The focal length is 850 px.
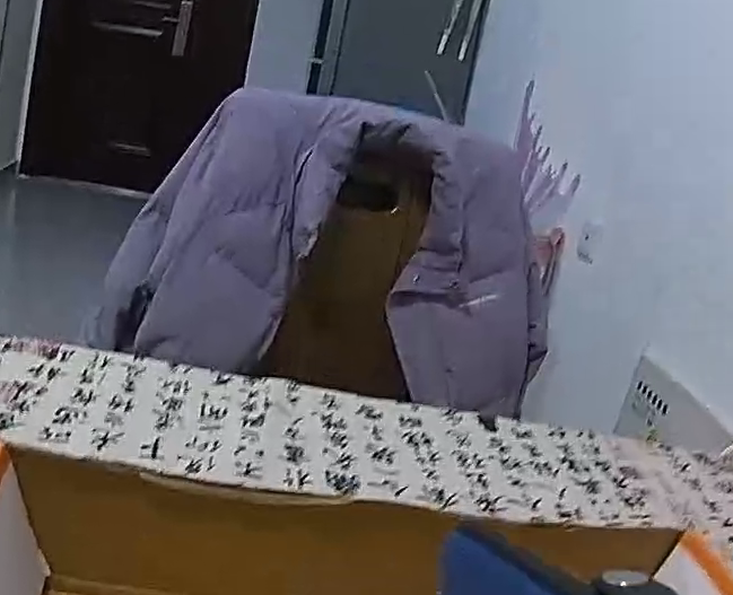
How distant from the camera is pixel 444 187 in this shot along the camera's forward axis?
1.148 m

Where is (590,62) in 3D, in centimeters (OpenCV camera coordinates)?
(59.4, -59.3, 207.0)

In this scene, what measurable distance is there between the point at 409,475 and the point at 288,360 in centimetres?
67.1

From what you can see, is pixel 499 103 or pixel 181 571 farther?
pixel 499 103

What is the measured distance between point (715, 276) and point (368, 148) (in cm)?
71.0

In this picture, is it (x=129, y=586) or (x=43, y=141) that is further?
(x=43, y=141)

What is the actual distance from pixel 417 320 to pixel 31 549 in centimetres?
87.5

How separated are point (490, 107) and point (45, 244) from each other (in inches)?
73.40

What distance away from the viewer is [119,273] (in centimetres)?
116.0

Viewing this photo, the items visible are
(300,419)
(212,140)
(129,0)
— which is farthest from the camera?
(129,0)

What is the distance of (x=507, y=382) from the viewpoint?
1215 mm

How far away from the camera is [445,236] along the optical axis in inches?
45.84

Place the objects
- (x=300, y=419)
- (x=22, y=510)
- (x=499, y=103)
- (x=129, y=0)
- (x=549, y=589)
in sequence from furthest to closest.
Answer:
(x=129, y=0) → (x=499, y=103) → (x=300, y=419) → (x=22, y=510) → (x=549, y=589)

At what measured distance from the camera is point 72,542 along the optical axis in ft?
1.075

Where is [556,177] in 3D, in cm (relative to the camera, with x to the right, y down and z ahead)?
(50.9, -31.2, 218.7)

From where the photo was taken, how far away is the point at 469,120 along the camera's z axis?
9.729 ft

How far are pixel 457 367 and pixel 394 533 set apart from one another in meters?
0.825

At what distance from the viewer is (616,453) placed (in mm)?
658

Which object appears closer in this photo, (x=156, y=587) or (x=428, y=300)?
(x=156, y=587)

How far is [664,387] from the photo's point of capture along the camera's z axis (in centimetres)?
151.1

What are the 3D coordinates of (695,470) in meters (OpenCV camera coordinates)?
(0.282, 0.139, 0.663)

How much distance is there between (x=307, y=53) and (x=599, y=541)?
14.710ft

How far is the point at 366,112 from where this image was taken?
114.9 centimetres
